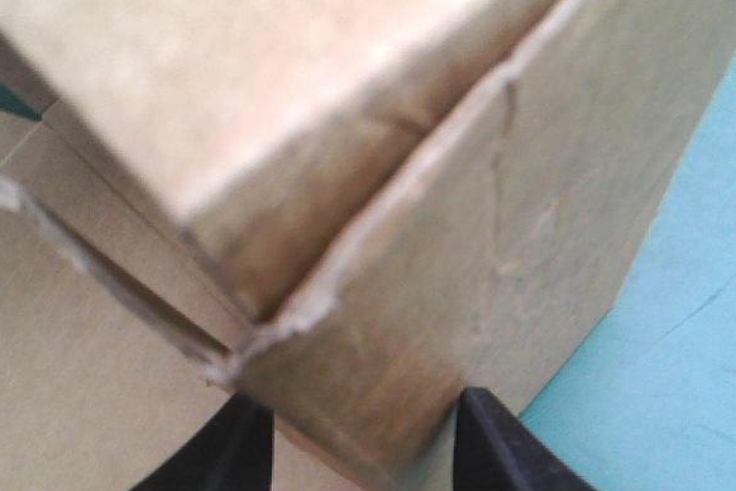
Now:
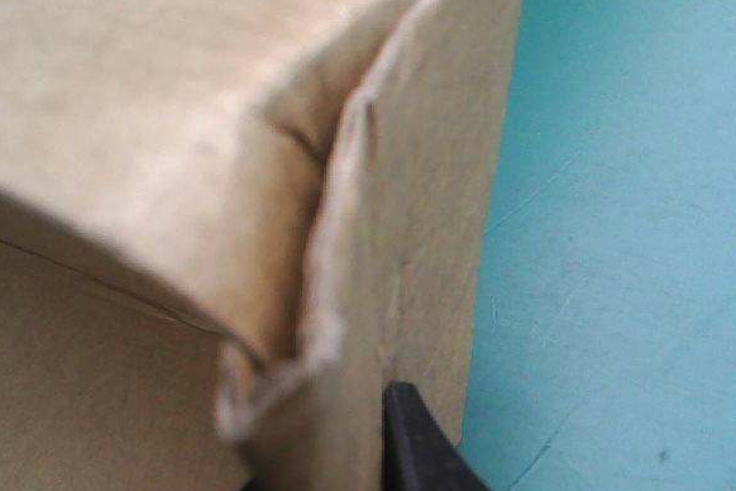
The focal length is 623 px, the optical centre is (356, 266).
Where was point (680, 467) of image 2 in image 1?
out of view
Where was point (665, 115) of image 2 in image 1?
out of view
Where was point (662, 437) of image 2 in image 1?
out of view
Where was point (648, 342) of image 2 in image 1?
out of view
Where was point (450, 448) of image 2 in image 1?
on the gripper
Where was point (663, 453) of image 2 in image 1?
out of view
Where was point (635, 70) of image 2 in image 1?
out of view
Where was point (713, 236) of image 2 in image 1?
out of view
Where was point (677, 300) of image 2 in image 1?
out of view
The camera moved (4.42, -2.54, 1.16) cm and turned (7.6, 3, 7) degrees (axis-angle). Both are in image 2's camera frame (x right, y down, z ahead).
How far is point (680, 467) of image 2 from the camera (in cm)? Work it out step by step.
Match in image 1: out of view, so can't triangulate
Depth ~ 19.9 cm
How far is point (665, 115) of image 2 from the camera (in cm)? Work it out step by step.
Match in image 1: out of view, so can't triangulate
Depth ~ 24.8 cm
